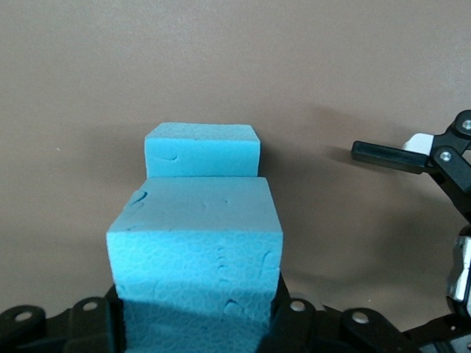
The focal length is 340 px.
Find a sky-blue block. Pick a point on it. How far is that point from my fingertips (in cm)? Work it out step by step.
Where the fingertips would meet: pixel (203, 275), depth: about 16.4 cm
Sky-blue block: pixel (180, 150), depth: about 16.8 cm
Ahead = object depth - fingertip depth = 16.8 - 16.4 = 0.4 cm
Right of the fingertips: about -1.2 cm
Down from the fingertips: about -6.1 cm
Straight-line distance = sqrt(ahead^2 + right^2 + down^2) = sqrt(0.4^2 + (-1.2)^2 + (-6.1)^2) = 6.2 cm
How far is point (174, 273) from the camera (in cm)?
11.2
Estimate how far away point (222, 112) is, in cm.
22.4
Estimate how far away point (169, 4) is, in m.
0.21
